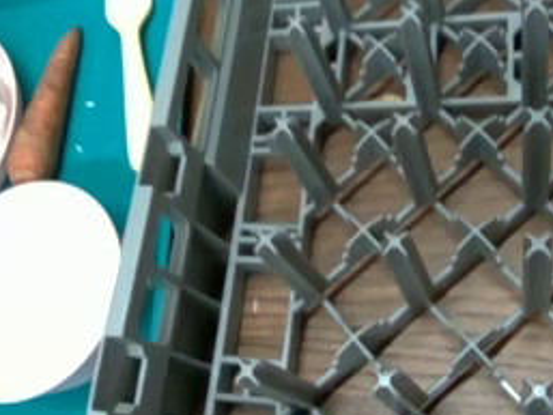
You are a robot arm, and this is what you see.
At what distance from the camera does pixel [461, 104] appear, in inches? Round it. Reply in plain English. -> The range from the camera to pixel [461, 104] is 14 inches.
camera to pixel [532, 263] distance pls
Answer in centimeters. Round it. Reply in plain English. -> From where the picture was taken, pixel [532, 263] is about 25 centimeters away.
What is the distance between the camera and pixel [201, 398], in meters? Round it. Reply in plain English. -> The z-distance from the camera to pixel [201, 398] is 0.35 meters.
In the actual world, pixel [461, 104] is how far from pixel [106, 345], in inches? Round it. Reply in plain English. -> The real-world distance between pixel [461, 104] and pixel [106, 345] is approximately 8 inches.
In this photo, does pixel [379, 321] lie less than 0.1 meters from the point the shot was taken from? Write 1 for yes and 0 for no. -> 0
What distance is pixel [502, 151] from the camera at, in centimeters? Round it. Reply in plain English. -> Looking through the camera, pixel [502, 151] is about 36 centimeters away.
